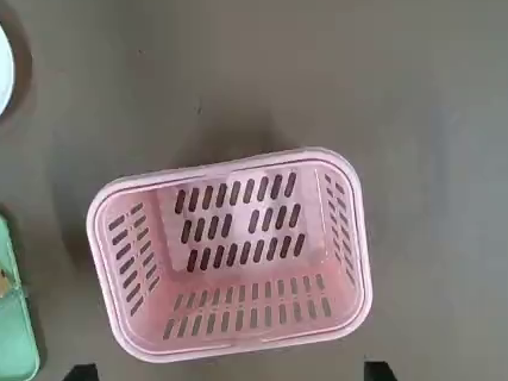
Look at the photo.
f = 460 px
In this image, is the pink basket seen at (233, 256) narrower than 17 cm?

No

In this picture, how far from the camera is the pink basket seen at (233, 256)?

About 62.4 cm

